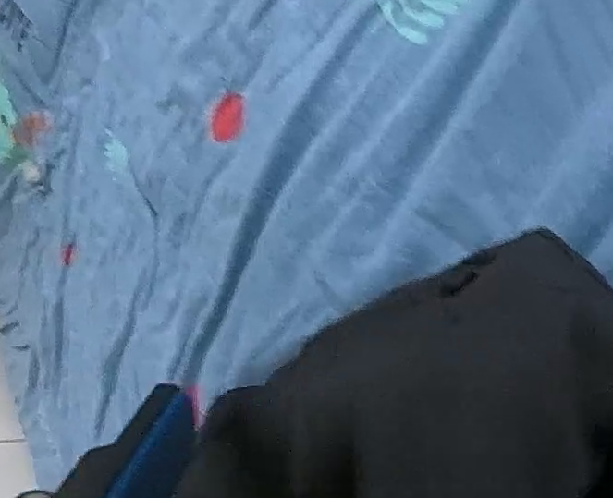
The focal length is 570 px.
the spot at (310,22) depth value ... 0.382 m
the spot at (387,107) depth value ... 0.321 m
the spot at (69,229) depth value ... 0.753 m
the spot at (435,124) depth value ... 0.295 m
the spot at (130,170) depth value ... 0.600 m
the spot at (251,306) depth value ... 0.410 m
